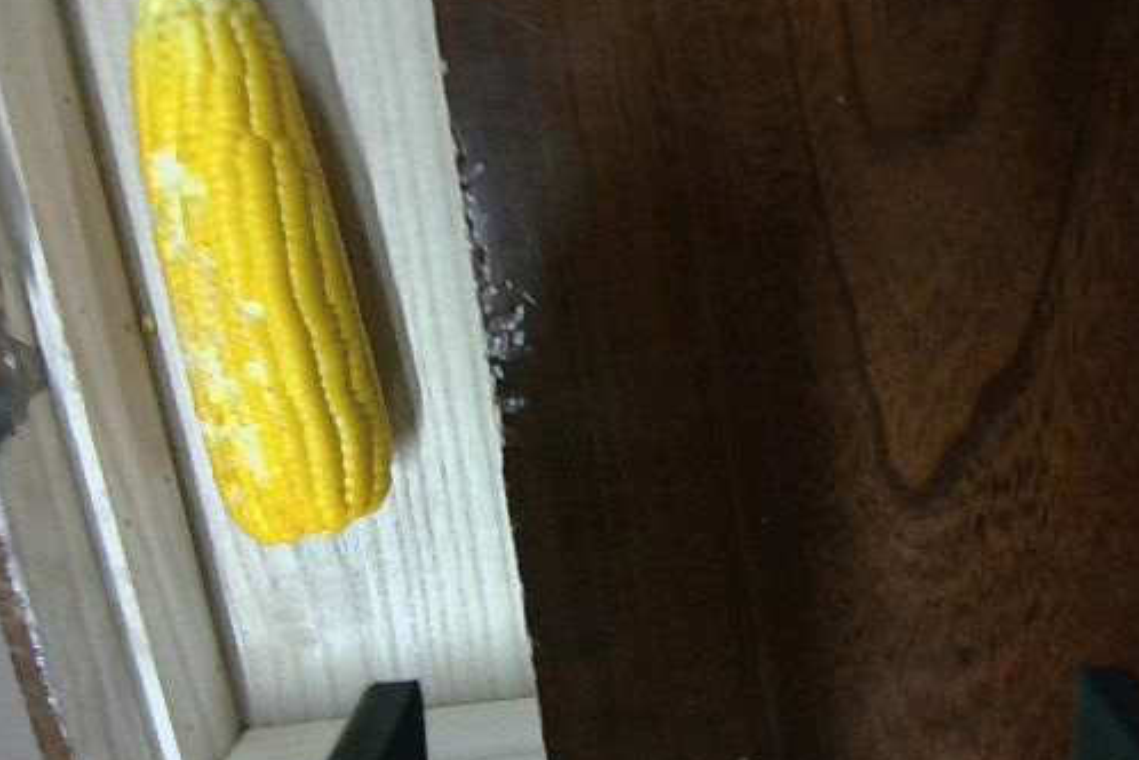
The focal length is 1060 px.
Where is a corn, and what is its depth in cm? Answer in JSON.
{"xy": [257, 280], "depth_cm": 28.6}
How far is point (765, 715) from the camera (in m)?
0.269
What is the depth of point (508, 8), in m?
0.226
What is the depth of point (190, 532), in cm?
35.5
